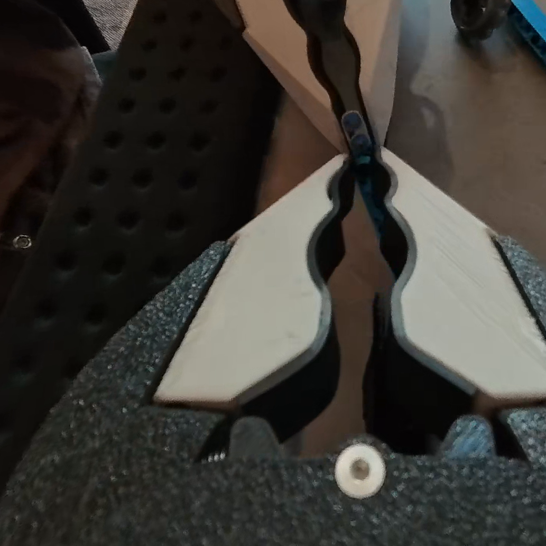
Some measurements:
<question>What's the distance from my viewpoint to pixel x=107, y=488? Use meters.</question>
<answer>0.065 meters</answer>
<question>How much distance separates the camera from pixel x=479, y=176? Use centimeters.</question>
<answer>18.0 centimeters</answer>
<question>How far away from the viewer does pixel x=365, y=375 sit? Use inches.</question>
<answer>7.0 inches</answer>
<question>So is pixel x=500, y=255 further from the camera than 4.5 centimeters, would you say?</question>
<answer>Yes</answer>
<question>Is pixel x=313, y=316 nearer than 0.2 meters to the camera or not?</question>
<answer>Yes</answer>
